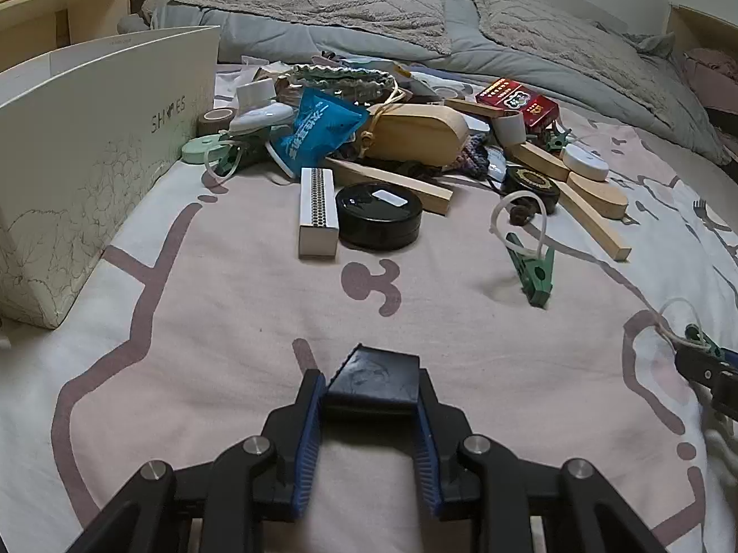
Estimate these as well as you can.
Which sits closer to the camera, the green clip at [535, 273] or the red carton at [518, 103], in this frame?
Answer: green clip
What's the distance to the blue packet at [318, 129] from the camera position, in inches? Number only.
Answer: 8.2
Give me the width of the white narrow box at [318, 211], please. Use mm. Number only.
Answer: 19
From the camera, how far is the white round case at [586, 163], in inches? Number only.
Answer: 10.5
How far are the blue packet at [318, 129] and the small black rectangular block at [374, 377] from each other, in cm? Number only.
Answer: 17.3
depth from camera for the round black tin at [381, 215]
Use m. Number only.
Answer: 0.175
